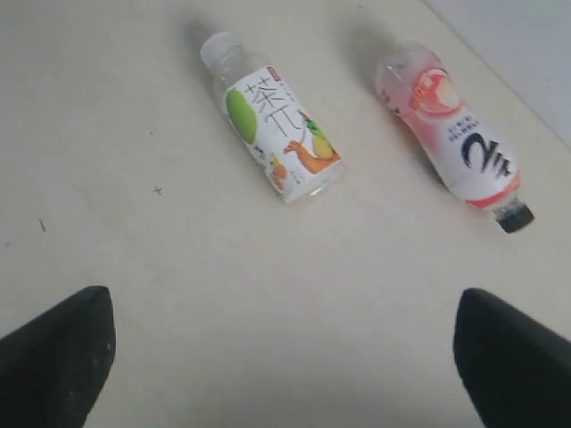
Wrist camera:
How far ahead of the fingertips, in the direction they point, is the black cap? A rough figure will do. ~29 centimetres
How much left-right adjustment before the fingers are lined up with the black cap? A rough figure will do. 22 centimetres right
